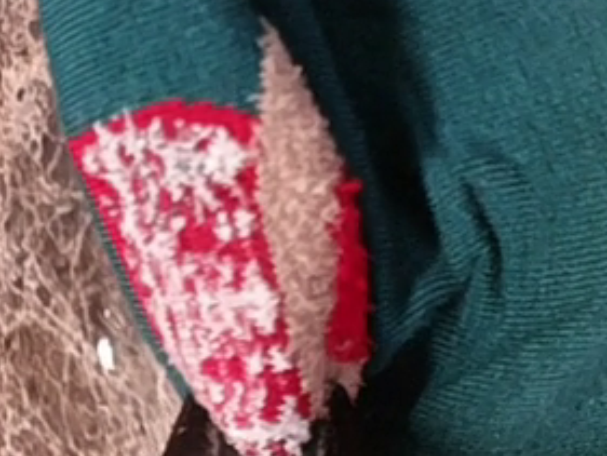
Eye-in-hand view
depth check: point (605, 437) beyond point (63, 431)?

no

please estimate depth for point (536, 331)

8.0 centimeters

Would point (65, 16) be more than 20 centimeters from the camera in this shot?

no

